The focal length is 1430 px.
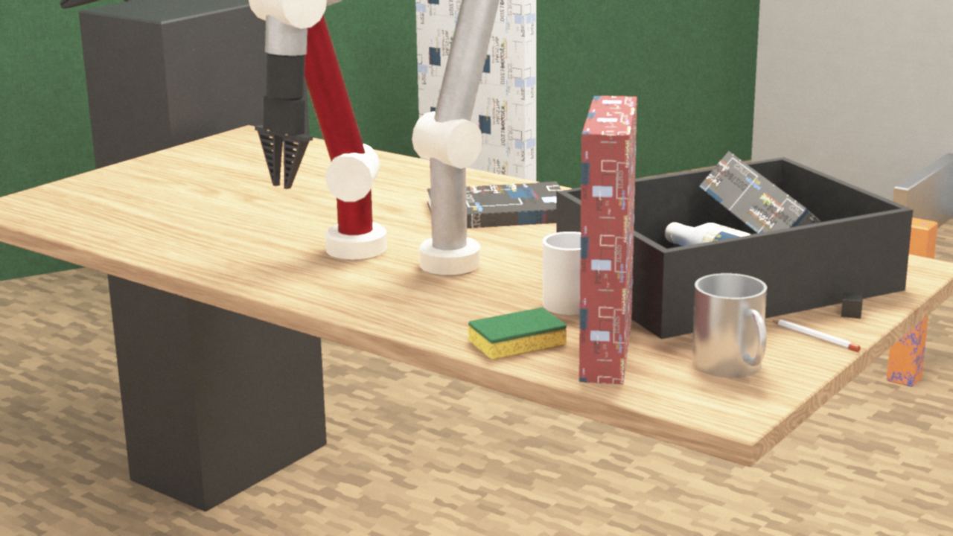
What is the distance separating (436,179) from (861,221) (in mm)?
597

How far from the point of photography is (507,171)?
418.6 centimetres

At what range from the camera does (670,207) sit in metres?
2.159

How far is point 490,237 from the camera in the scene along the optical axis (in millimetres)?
2257

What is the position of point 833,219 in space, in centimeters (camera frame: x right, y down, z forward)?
(53.1, -7.3, 212.4)

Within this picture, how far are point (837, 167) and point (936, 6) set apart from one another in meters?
0.693

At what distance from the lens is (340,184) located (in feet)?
6.983

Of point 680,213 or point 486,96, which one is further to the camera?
point 486,96

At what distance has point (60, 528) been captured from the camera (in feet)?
10.182

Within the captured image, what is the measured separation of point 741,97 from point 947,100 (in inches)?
36.12

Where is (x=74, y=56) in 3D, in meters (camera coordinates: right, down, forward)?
(-1.252, -0.659, 4.442)

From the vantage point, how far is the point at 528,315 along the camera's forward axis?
187.3cm

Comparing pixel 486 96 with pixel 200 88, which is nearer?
pixel 200 88

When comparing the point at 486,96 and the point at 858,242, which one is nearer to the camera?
the point at 858,242

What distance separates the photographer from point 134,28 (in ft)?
9.295

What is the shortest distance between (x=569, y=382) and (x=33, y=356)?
2622mm

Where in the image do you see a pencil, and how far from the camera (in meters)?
(818, 336), 1.850 meters

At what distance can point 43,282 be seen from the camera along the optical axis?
4538mm
